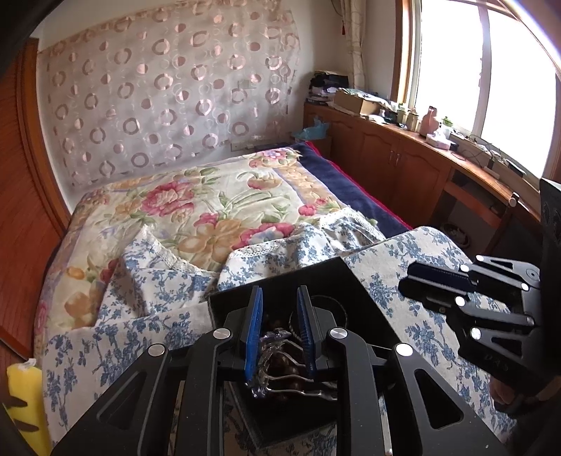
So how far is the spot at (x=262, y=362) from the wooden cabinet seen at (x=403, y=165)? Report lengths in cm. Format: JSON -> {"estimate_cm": 140.9}
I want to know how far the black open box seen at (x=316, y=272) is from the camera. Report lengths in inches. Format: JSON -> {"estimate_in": 7.6}
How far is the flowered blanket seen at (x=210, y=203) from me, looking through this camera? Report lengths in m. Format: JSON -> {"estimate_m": 0.856}
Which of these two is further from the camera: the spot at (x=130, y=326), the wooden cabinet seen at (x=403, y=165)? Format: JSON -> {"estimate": "wooden cabinet seen at (x=403, y=165)"}
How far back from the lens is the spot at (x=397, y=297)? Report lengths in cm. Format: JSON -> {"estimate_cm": 22.7}
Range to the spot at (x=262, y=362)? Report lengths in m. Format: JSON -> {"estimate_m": 0.147}
